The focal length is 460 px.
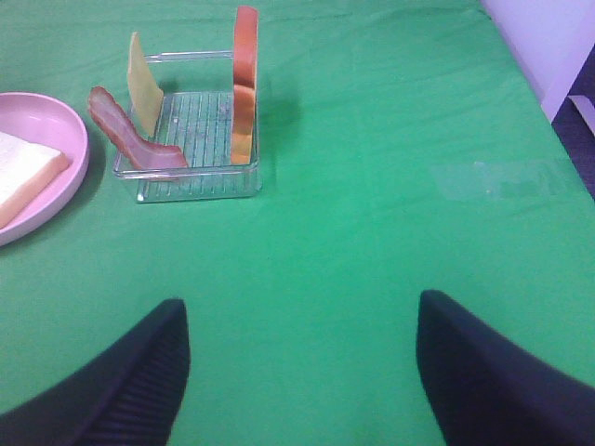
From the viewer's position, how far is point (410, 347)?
1.186ft

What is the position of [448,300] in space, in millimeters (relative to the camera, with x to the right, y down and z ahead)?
(36, 23, 112)

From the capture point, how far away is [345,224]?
0.437m

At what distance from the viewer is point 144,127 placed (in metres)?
0.498

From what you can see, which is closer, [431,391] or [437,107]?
[431,391]

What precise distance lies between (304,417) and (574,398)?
288 millimetres

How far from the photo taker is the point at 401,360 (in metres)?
0.355

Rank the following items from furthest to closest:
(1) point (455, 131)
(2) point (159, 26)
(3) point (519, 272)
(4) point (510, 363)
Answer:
(2) point (159, 26)
(1) point (455, 131)
(3) point (519, 272)
(4) point (510, 363)

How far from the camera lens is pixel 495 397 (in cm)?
8.0

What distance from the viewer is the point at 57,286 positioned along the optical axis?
0.398m

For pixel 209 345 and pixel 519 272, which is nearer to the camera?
pixel 209 345

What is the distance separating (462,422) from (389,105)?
1.591ft

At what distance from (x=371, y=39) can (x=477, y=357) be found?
0.605 meters

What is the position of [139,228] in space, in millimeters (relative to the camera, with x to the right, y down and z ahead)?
(-147, 20, 436)

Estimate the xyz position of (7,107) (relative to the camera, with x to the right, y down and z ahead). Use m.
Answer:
(-0.321, -0.110, 0.520)

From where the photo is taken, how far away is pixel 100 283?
399mm

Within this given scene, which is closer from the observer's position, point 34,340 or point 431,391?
point 431,391

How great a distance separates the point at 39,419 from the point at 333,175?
0.420 meters

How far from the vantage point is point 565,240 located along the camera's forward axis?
42.4cm

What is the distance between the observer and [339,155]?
0.495 metres

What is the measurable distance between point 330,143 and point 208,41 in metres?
0.253

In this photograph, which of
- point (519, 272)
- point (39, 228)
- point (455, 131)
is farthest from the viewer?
point (455, 131)

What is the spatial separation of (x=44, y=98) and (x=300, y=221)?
316 mm
